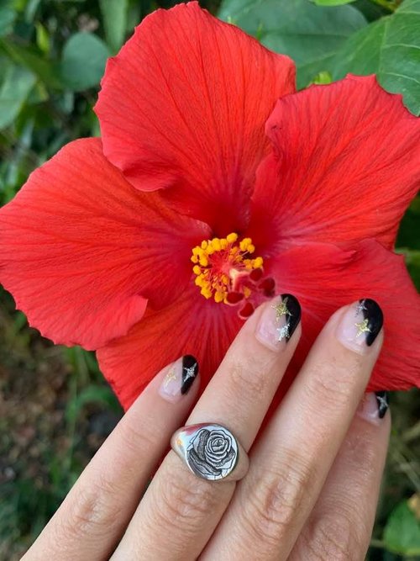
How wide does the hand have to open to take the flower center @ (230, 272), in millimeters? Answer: Around 23 mm, I'd say.
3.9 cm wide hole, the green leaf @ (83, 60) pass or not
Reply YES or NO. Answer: YES
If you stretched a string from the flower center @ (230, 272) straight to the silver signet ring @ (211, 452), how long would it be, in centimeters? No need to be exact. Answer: approx 5 cm
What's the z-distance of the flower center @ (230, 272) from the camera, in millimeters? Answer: I'd estimate 257 mm.
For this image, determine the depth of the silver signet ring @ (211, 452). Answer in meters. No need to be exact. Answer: The depth is 0.26 m.
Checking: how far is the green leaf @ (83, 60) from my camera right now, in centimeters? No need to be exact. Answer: Estimated at 36 cm.
